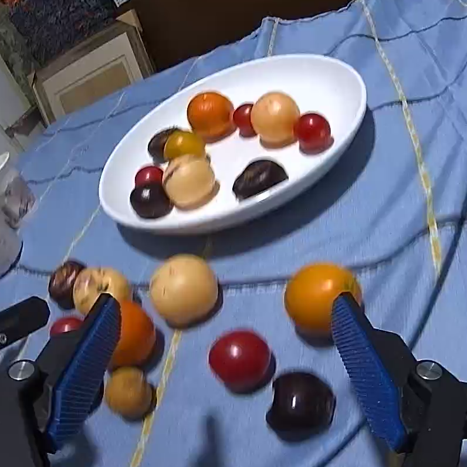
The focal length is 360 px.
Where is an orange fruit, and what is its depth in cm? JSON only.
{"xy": [311, 291], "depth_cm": 16.0}
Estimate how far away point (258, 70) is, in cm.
39.1
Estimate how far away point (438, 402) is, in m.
0.061
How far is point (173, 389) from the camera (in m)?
0.186
